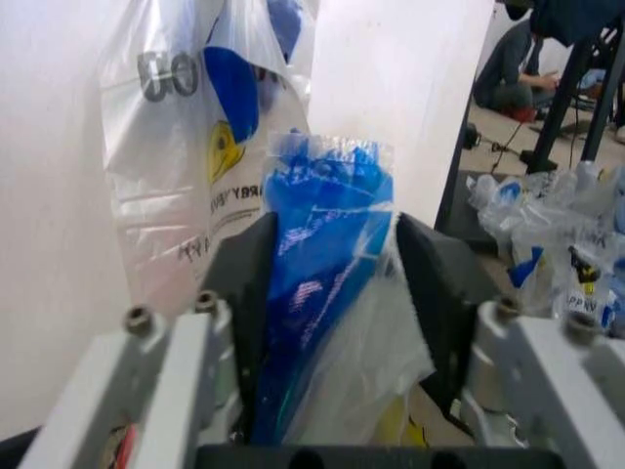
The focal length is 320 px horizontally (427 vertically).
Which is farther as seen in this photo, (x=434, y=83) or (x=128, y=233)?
(x=434, y=83)

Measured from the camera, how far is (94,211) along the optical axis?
0.39 metres

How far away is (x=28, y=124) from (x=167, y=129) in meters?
0.15

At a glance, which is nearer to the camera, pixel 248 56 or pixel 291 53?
pixel 248 56

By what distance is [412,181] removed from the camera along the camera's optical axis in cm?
66.7

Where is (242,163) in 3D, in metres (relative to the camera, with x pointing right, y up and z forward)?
(-0.101, 0.080, 0.460)

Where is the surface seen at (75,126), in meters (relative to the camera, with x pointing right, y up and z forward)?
(-0.262, 0.092, 0.347)

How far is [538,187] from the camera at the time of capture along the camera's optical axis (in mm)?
967

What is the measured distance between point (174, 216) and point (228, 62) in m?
0.13

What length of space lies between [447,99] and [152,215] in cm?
56.2

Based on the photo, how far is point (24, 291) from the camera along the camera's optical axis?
38.3cm

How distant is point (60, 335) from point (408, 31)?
2.024 ft

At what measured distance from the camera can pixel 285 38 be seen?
42.2cm

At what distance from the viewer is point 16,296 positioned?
380mm

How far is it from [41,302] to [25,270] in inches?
1.52

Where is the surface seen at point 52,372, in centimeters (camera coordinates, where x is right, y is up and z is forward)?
(-36.3, -14.1, 43.6)

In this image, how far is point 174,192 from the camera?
13.00 inches

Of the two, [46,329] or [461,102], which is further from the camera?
[461,102]

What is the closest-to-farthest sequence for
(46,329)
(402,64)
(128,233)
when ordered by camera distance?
(128,233) → (46,329) → (402,64)

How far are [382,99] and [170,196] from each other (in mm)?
372

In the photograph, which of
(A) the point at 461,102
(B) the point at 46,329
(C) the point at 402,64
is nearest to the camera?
(B) the point at 46,329

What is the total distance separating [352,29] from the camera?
0.47 metres

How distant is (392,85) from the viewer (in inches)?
21.34
